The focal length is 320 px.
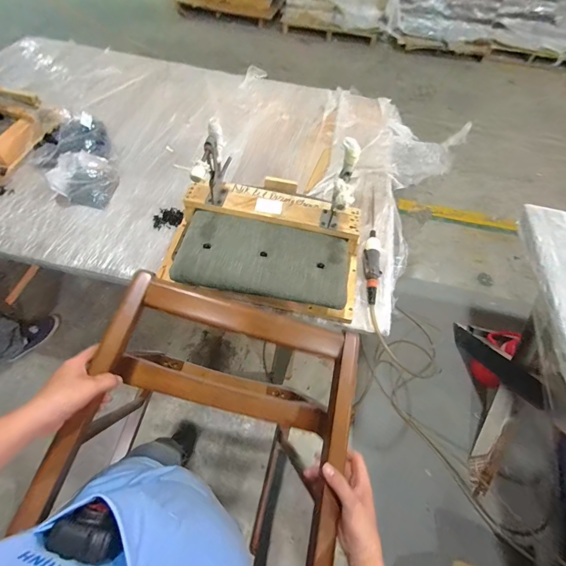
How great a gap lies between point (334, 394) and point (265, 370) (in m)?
0.947

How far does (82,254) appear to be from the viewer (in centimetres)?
87.7

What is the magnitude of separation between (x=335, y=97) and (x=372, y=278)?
0.958 m

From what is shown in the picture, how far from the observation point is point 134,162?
1.087 metres

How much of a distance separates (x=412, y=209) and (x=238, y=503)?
6.226ft

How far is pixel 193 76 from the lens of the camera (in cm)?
140.8

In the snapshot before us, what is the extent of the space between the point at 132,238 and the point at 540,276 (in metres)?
1.245

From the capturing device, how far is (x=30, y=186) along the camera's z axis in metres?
0.982

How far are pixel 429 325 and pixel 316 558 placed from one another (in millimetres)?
1440

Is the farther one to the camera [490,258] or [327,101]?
[490,258]

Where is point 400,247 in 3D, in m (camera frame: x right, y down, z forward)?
(0.392, -0.117, 1.060)

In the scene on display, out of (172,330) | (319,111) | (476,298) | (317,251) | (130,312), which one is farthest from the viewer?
(476,298)

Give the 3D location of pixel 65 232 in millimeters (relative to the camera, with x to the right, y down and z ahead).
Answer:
(-640, -148, 912)

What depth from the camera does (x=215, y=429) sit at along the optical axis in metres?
1.358

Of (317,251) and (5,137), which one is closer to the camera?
(317,251)

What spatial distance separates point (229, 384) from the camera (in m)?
0.630

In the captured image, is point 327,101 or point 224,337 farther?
point 224,337

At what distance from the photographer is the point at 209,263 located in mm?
769

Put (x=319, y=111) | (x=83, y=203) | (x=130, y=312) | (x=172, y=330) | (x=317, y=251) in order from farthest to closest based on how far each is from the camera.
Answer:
(x=172, y=330) > (x=319, y=111) > (x=83, y=203) > (x=317, y=251) > (x=130, y=312)

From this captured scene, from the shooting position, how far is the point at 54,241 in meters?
0.897

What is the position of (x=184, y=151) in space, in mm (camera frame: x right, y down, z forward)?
(-357, -478, 1135)

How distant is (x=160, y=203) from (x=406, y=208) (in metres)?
1.669

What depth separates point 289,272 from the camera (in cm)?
78.0
